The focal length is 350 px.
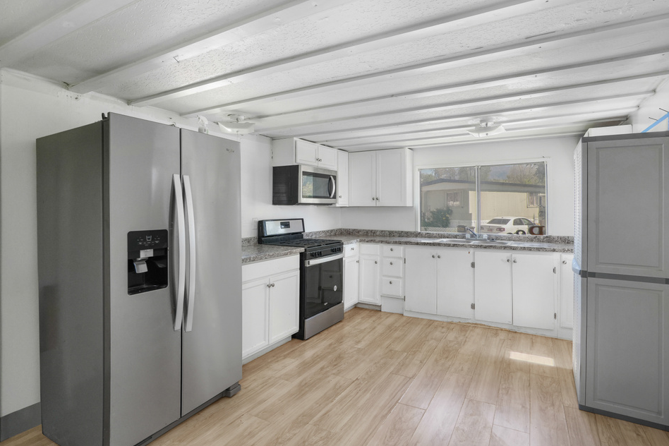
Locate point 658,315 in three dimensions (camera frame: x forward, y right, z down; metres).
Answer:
(2.12, 2.02, 0.57)

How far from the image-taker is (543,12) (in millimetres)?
1494

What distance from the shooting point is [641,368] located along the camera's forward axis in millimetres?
2163

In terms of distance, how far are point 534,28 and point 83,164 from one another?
2.41 metres

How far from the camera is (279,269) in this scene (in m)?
3.29

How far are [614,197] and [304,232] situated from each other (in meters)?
3.30

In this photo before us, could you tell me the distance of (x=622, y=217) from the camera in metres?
2.21

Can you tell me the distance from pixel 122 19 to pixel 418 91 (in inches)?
70.9

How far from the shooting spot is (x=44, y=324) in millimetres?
2185

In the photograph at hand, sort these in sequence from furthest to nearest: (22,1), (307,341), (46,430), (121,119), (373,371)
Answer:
(307,341) > (373,371) > (46,430) > (121,119) > (22,1)

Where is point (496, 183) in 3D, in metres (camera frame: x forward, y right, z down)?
(4.48, 2.12, -0.51)

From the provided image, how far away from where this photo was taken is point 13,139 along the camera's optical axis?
7.14 ft

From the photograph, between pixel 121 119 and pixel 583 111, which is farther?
pixel 583 111

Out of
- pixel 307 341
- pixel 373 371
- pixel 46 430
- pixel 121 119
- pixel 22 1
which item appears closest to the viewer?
pixel 22 1

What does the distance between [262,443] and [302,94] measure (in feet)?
7.47

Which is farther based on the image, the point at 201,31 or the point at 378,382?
the point at 378,382

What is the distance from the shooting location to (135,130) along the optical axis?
1.90m

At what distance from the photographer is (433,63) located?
6.49 ft

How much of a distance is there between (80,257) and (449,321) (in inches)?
148

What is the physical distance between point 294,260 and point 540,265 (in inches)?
104

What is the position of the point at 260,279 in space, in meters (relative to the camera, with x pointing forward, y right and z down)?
(3.06, -0.65, 0.49)

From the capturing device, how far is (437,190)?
4.89 meters

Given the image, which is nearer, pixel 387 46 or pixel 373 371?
pixel 387 46
